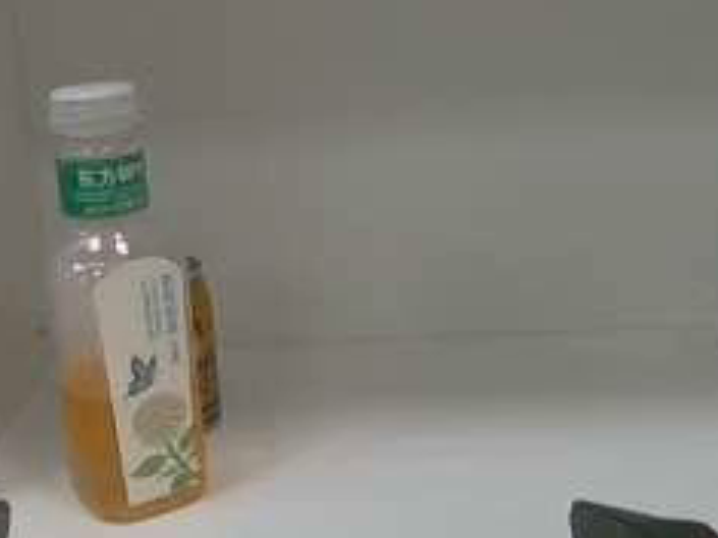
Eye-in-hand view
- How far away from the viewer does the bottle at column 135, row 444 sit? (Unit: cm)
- 56.1 centimetres.
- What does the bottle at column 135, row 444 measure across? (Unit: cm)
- 6.0 centimetres.
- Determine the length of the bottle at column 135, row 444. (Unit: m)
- 0.205 metres.
